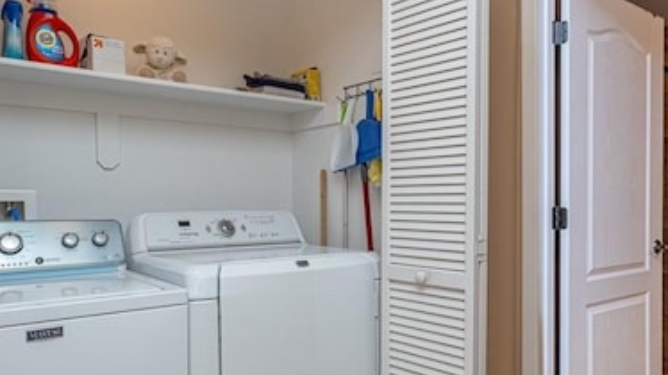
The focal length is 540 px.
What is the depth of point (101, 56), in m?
2.070
